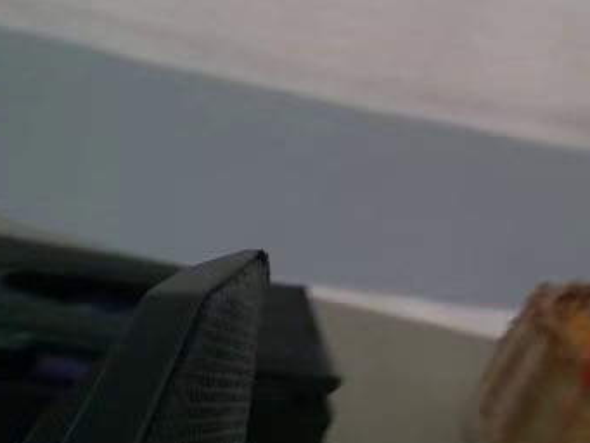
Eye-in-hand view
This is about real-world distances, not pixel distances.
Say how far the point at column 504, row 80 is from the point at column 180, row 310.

690 mm

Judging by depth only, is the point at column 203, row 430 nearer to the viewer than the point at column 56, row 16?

Yes

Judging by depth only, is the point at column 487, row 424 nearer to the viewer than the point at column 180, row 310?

No

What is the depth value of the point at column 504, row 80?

707 mm

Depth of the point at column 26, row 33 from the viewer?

720 mm

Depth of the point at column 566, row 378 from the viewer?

361 mm

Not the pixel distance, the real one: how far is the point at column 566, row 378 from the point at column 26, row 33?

614 mm

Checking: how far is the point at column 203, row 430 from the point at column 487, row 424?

382 mm

